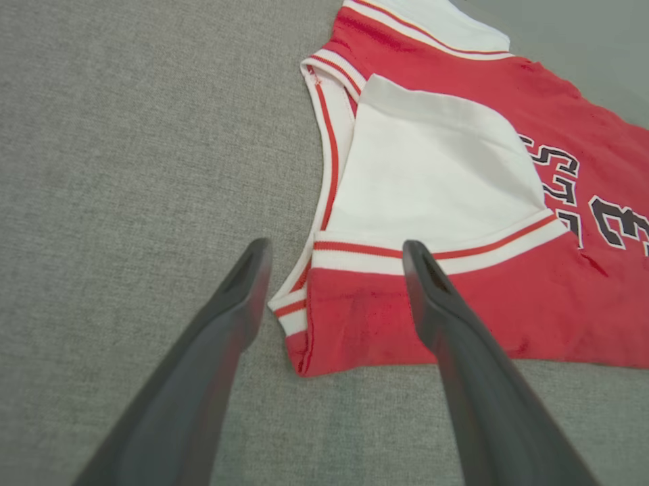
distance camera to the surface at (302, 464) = 133 millimetres
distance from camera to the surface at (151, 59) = 163 millimetres
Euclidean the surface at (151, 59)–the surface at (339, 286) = 150 millimetres
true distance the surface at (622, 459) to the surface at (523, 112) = 241 millimetres
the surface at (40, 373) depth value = 113 millimetres
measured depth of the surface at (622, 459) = 183 millimetres
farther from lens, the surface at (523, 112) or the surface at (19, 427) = the surface at (523, 112)
